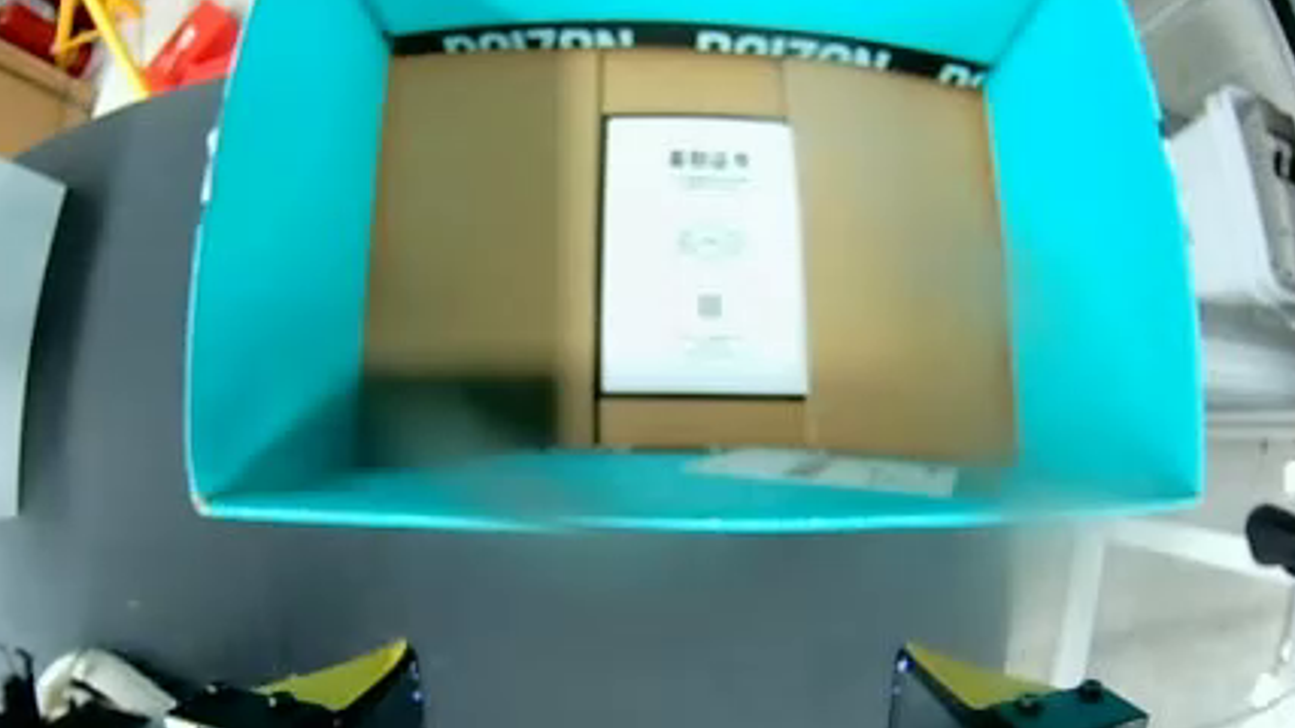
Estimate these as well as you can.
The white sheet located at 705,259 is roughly 4.4 inches across.
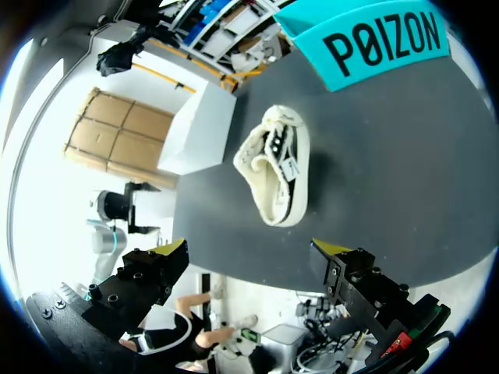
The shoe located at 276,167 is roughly 5.3 inches across.
